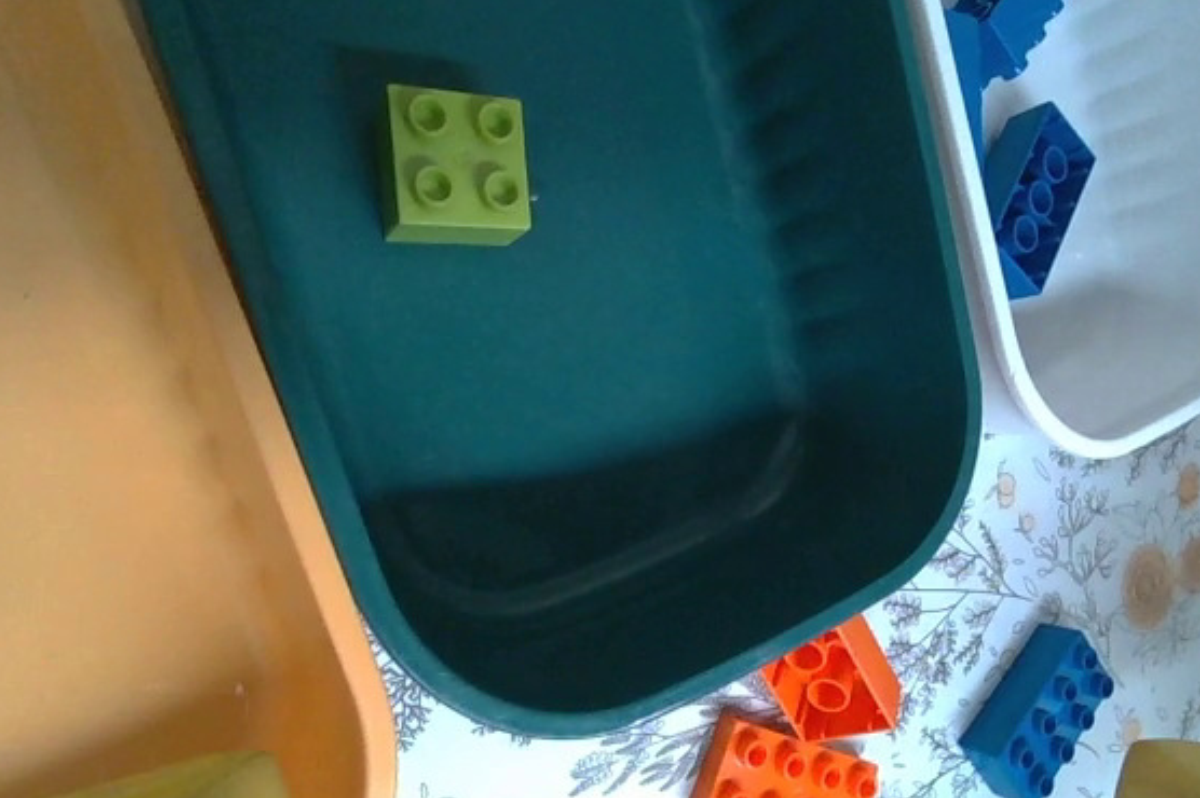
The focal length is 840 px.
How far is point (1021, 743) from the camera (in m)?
0.307
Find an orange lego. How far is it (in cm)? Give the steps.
Pixel: (836, 684)
Edge pixels: (788, 720), (888, 664)
Span in pixels = sqrt((888 - 788)**2 + (720 - 664)**2) = 115 px
True span ~ 3.7 cm
Depth = focal length * true span / span in pixels = 840 * 3.7 / 115 = 27.0 cm
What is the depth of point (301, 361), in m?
0.141
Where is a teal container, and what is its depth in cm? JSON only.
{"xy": [629, 447], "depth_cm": 24.1}
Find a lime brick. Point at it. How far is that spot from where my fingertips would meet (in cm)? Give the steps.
Where the fingertips would meet: at (703, 783), depth ~ 9.4 cm
Lime brick: at (456, 188), depth ~ 19.4 cm
Ahead = object depth - fingertip depth = 19.4 - 9.4 = 10.0 cm
Right of the fingertips ~ -5.5 cm
Down from the fingertips ~ -10.1 cm
Distance = sqrt(ahead**2 + right**2 + down**2) = sqrt(10.0**2 + (-5.5)**2 + (-10.1)**2) = 15.2 cm
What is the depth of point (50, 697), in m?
0.175
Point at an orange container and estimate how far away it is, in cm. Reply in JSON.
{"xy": [173, 620], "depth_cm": 18.5}
